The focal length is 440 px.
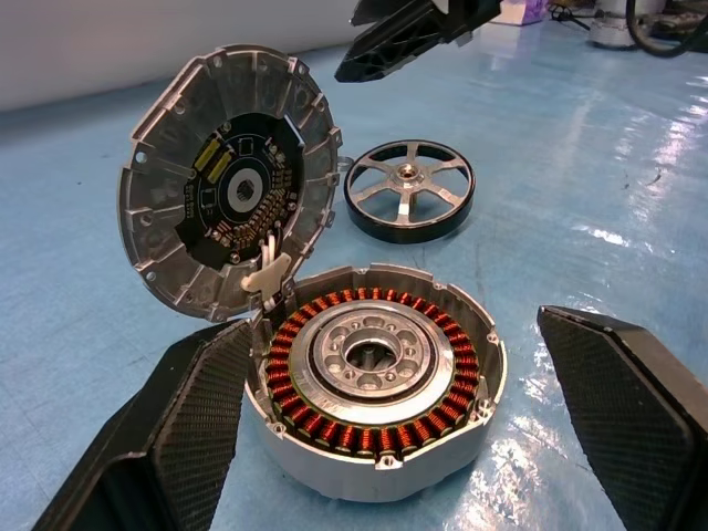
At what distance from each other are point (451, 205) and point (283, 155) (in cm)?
13.3

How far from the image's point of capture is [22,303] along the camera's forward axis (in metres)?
0.201

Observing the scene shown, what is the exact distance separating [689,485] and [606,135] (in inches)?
16.04

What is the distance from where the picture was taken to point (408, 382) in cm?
13.9

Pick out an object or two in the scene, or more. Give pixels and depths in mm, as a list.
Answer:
- motor housing [374,387]: 141 mm
- lid [230,196]: 136 mm

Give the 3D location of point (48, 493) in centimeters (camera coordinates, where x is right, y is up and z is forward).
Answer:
(-9.6, -7.1, 13.5)

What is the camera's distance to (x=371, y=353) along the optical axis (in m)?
0.161

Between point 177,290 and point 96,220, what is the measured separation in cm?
17.2

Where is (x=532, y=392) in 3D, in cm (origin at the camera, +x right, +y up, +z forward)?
(6.9, -4.9, 17.1)

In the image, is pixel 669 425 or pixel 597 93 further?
pixel 597 93

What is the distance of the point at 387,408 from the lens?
13.2 cm

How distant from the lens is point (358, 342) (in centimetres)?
15.8

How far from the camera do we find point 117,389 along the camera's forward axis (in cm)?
16.5

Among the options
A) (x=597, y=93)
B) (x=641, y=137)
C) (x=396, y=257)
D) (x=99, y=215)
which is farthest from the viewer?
(x=597, y=93)

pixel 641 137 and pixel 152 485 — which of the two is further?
pixel 641 137

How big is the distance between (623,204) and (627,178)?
45 millimetres

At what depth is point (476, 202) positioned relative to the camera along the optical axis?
0.948 ft

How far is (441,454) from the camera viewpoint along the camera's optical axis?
12.1 centimetres
